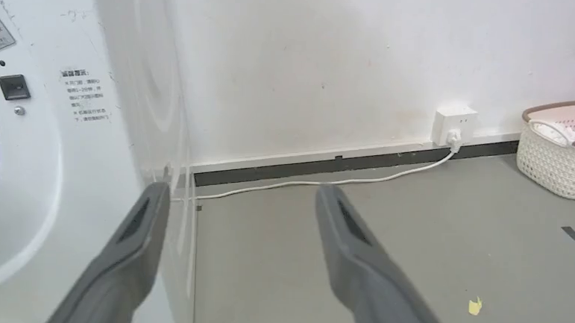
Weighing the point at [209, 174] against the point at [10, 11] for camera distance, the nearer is the point at [10, 11].
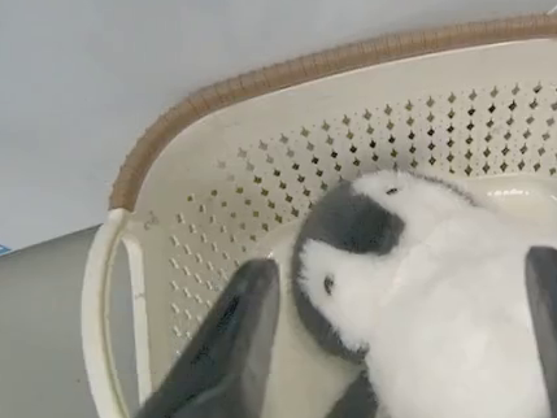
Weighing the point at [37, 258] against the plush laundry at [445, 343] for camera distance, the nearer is the plush laundry at [445, 343].
